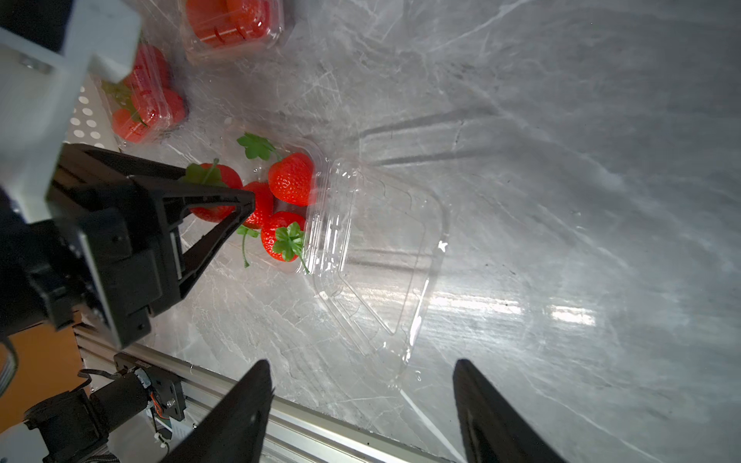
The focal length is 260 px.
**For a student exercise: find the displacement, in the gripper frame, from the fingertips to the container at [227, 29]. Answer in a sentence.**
It needs 102 mm to the left, 123 mm up and 168 mm forward.

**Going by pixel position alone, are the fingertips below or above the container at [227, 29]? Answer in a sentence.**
The fingertips appear below the container at [227, 29] in the picture.

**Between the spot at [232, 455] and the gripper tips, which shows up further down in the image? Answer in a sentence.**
In the image, the spot at [232, 455] appears further down.

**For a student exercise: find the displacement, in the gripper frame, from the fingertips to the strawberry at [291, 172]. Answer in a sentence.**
It needs 55 mm to the left, 34 mm up and 129 mm forward.

